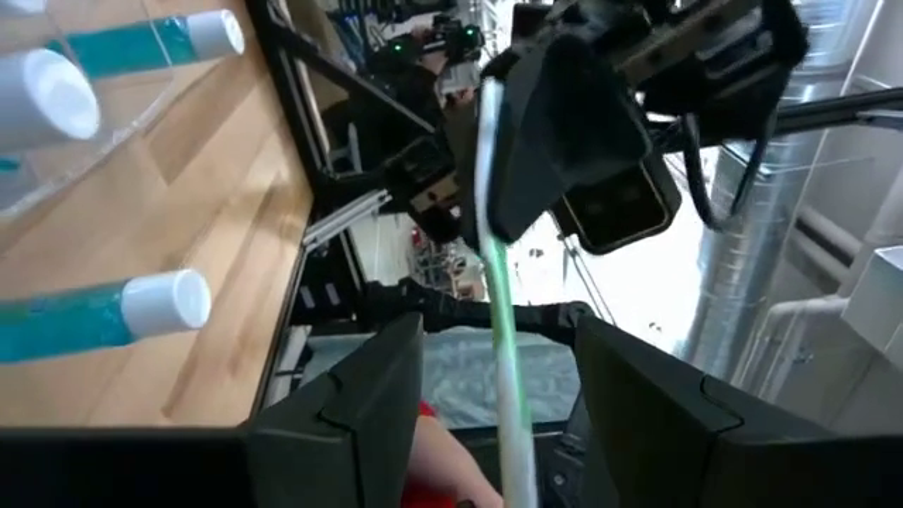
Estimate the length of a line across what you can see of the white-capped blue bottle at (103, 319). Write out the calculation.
Real size ≈ 2.4 cm
Edge pixels: (97, 287), (108, 345)
Size in the image = √((108 - 97)² + (345 - 287)²) = 59 px
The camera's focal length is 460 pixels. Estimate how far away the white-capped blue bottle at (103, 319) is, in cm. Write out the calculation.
Depth = focal length · real size / size in the image = 460 · 2.4 / 59 = 18.7 cm
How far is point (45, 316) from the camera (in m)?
0.179
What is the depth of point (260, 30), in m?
0.600
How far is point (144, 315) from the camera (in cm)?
17.7
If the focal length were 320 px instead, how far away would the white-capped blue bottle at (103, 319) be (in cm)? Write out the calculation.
Depth = focal length · real size / size in the image = 320 · 2.4 / 59 = 13.0 cm
